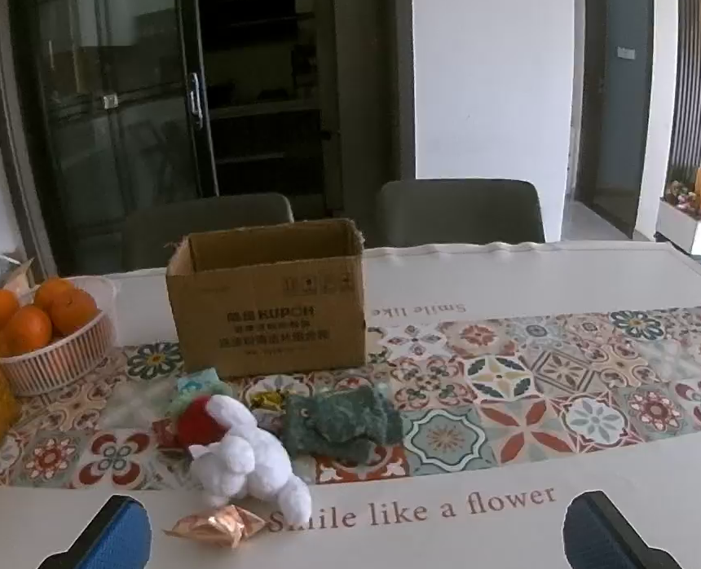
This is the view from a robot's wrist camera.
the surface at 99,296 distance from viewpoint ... 77.0 cm
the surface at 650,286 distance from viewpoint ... 81.8 cm
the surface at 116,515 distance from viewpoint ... 9.2 cm
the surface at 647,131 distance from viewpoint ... 271.5 cm
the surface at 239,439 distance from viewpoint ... 42.3 cm
